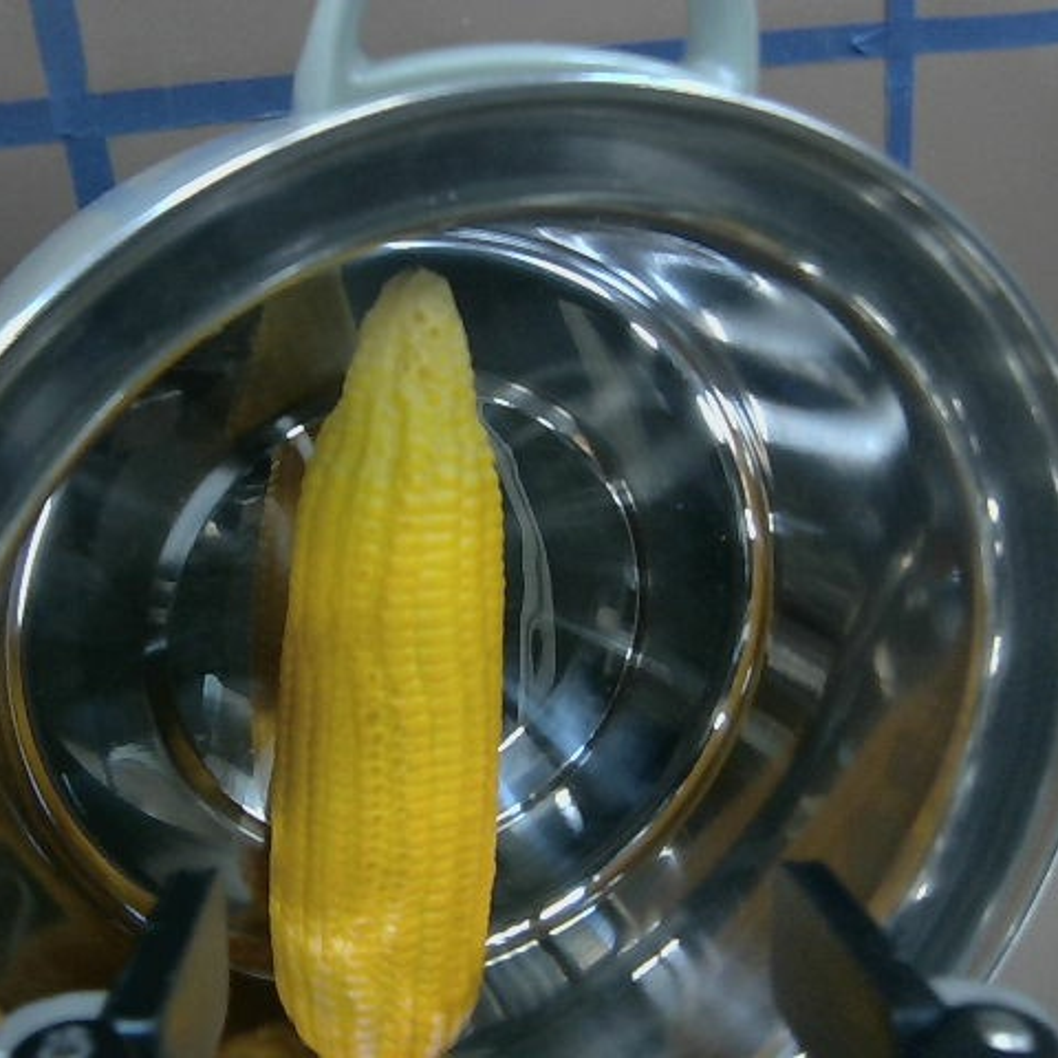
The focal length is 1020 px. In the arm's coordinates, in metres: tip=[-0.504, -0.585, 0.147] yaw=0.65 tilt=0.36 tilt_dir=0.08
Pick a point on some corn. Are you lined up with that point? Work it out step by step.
Corn: at (384, 792)
Where the gripper would land: (383, 728)
Error right in the picture ~ -0.001 m
Error up in the picture ~ -0.016 m
Picture right, in the arm's axes = (cos(yaw), sin(yaw)) = (cos(0.65), sin(0.65)) = (0.796, 0.605)
Picture up, in the arm's axes = (-sin(yaw), cos(yaw)) = (-0.605, 0.796)
Move = error right * picture right + error up * picture up = -0.001 * (0.796, 0.605) + (-0.016) * (-0.605, 0.796) = (0.009, -0.013) m
Goal = tip + move = (-0.504, -0.585) + (0.009, -0.013) = (-0.495, -0.598) m
Length of the move = sqrt(0.009**2 + (-0.013)**2) = 0.016 m
Lined up (within 0.02 m)? 0.016 < 0.02, so yes
